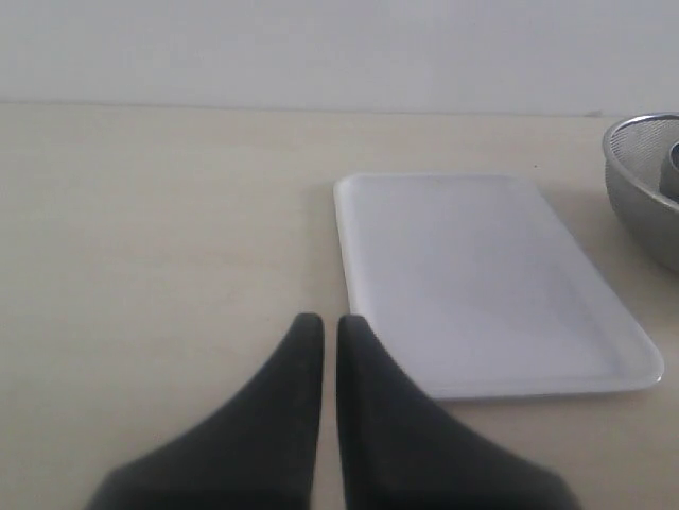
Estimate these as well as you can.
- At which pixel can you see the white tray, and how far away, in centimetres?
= <477, 282>, 39.9 centimeters
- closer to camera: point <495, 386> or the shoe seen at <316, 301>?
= Can't see any shoe.
